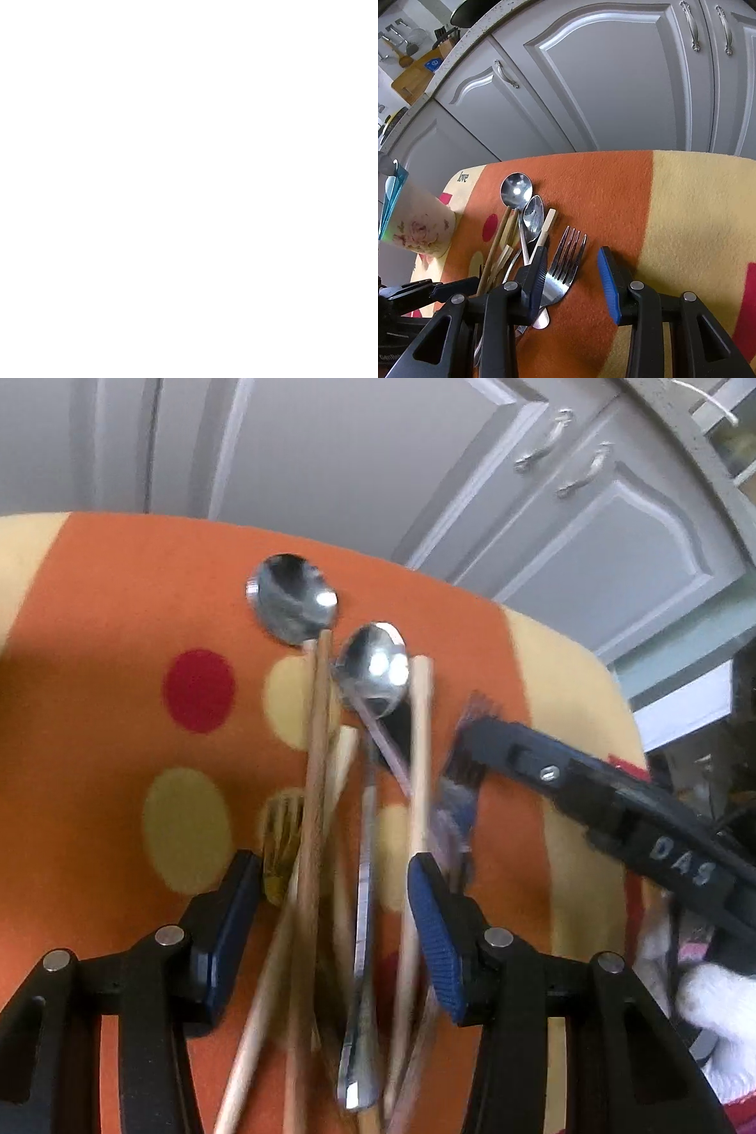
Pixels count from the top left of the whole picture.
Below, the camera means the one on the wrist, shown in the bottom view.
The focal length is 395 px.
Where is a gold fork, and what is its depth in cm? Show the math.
Location: (284, 827)
Edge pixels: (276, 908), (282, 789)
Apparent size = sqrt((282 - 276)**2 + (908 - 789)**2) = 119 px
Physical size ~ 4.2 cm
Distance = focal length * physical size / apparent size = 395 * 4.2 / 119 = 13.9 cm
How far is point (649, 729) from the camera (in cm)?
60.5
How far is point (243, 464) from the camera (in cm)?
34.7
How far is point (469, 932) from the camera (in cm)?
8.1
